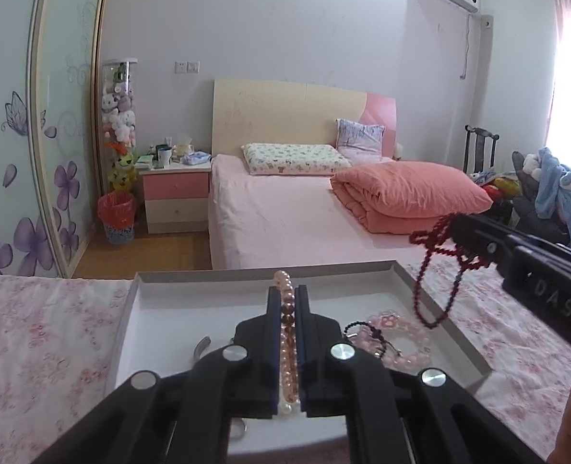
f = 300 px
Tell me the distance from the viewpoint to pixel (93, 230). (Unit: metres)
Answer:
1.754 metres
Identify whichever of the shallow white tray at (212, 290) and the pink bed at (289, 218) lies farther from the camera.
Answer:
the pink bed
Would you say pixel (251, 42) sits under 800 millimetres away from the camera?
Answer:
no
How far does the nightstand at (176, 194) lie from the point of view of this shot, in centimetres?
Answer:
178.8 centimetres
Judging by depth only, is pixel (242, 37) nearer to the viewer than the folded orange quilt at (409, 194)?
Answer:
no
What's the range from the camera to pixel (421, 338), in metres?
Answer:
0.281 metres
